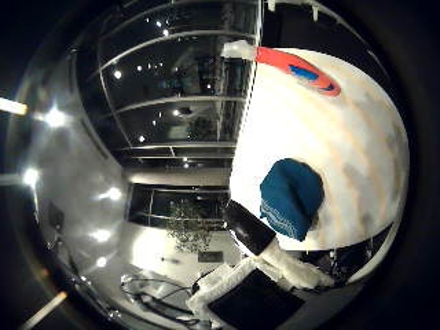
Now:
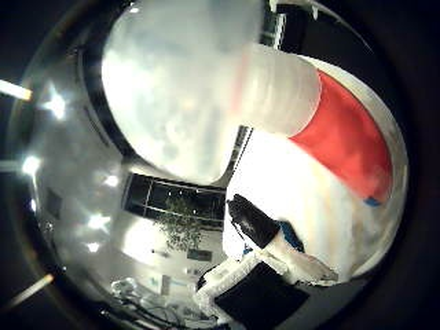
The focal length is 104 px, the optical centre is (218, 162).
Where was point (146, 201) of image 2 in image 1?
[149, 210]
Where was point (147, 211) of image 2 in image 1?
[152, 219]
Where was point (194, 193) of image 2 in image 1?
[197, 196]
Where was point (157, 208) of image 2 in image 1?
[161, 215]
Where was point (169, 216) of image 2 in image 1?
[175, 222]
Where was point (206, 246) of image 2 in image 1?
[217, 246]
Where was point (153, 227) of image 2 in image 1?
[160, 234]
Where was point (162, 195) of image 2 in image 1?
[165, 202]
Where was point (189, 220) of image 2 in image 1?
[195, 223]
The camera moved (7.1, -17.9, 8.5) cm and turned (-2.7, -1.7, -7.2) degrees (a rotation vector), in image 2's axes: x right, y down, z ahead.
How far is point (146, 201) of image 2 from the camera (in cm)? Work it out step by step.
Match in image 1: (149, 210)
Lens distortion: too large to triangulate
Depth ~ 350.1 cm
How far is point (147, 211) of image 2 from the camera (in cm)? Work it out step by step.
Match in image 1: (152, 219)
Lens distortion: too large to triangulate
Depth ~ 334.3 cm
